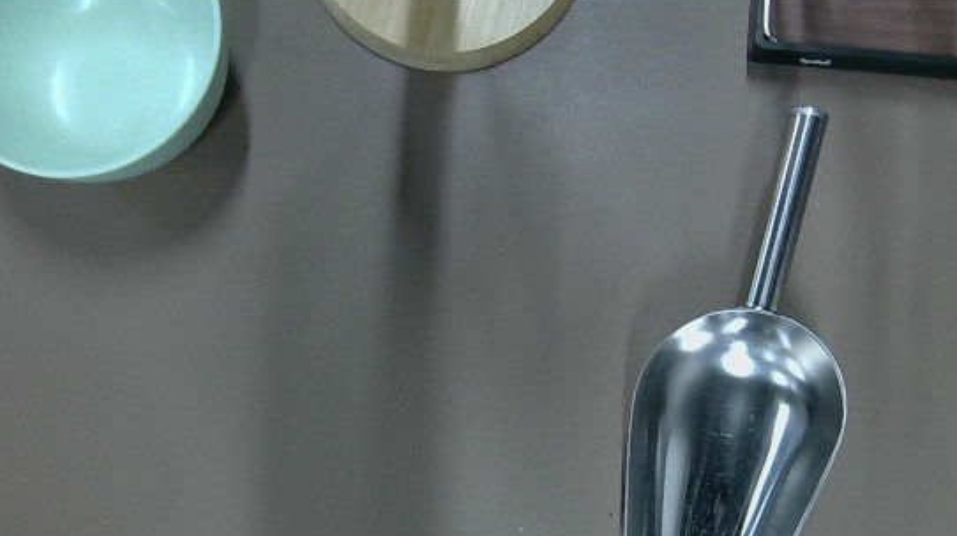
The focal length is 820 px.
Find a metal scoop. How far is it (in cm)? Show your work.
Position in the image: (735, 462)
Opposite edges: (680, 327), (844, 400)
Apparent span = √((844 − 680)² + (400 − 327)²) = 180 px
Real span ≈ 8.3 cm
Distance from the camera = focal length × real span / apparent span = 820 × 8.3 / 180 = 37.8 cm
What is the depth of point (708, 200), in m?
0.421
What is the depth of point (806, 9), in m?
0.418
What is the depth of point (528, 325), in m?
0.416
